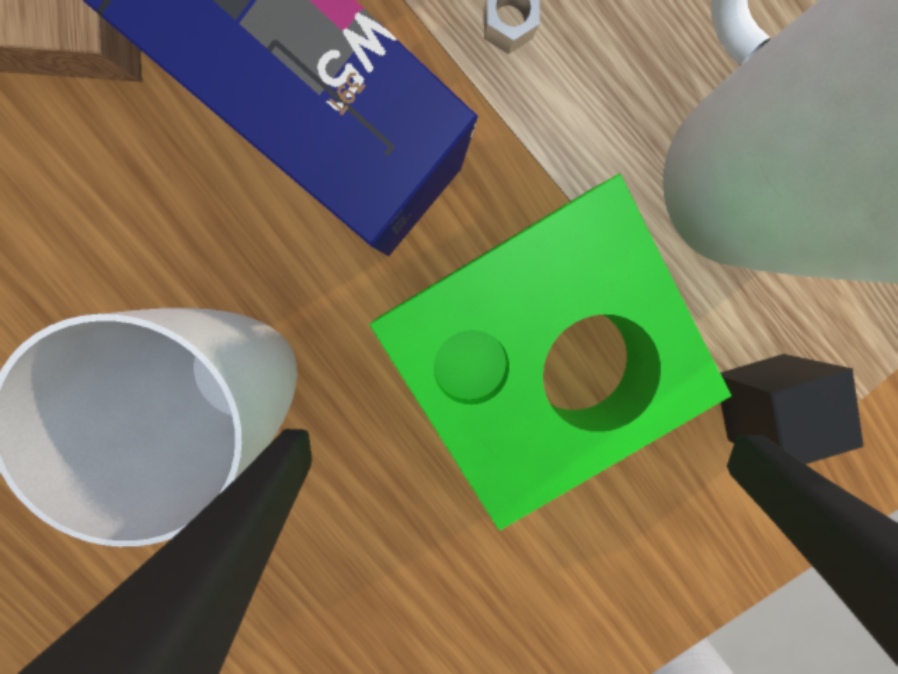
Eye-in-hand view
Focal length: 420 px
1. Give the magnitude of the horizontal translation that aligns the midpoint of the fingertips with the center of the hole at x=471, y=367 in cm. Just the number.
1.1
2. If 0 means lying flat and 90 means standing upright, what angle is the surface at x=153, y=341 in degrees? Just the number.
82
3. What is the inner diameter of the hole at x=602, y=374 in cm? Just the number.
4.5
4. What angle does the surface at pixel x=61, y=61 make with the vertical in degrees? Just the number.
0
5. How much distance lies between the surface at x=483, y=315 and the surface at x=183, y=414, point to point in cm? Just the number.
11.9
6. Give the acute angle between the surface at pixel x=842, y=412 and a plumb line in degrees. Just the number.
90
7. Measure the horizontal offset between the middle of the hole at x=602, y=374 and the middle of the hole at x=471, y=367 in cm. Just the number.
4.9
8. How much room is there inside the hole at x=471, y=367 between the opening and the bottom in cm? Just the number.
0.7
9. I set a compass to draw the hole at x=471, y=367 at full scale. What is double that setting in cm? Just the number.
2.8
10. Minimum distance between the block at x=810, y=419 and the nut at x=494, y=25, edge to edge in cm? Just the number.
16.0
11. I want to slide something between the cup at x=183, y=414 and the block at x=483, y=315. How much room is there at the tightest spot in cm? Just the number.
3.1
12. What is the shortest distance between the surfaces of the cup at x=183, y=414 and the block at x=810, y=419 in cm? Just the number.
17.5
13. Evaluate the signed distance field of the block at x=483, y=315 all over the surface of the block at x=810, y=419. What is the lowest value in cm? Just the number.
1.2
